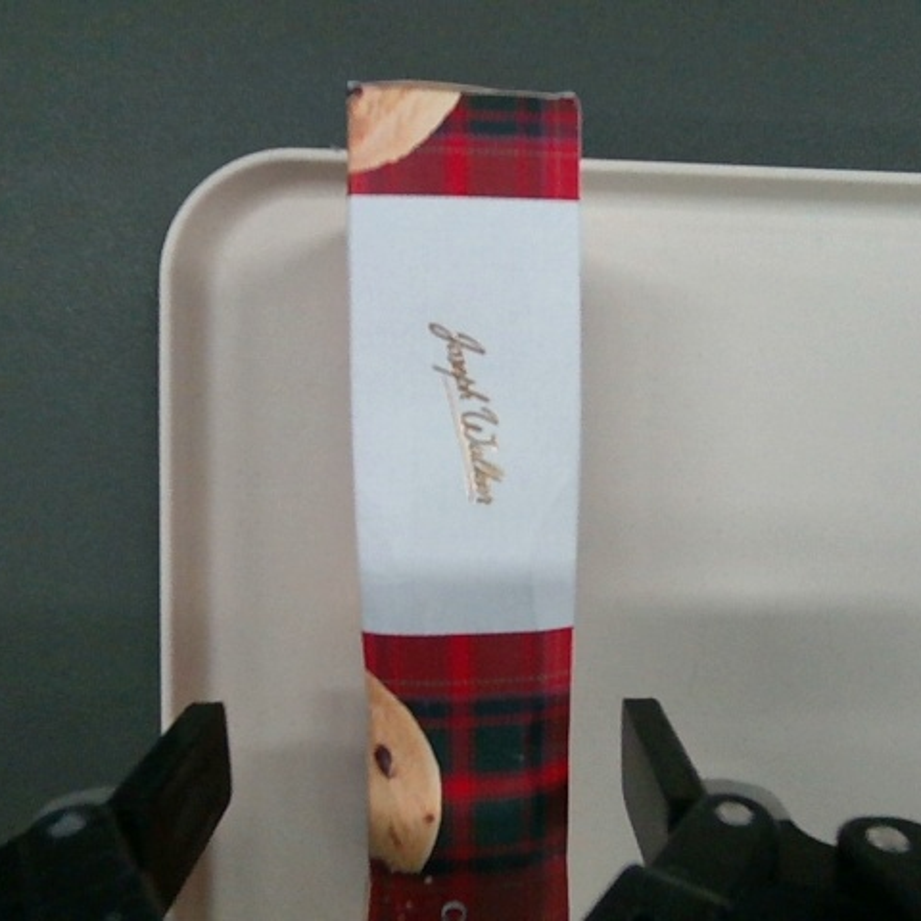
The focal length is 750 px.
<question>For alignment with the red cookie box at (465, 482), how much vertical motion in the tool frame does the gripper need?</question>
<answer>up 2 in</answer>
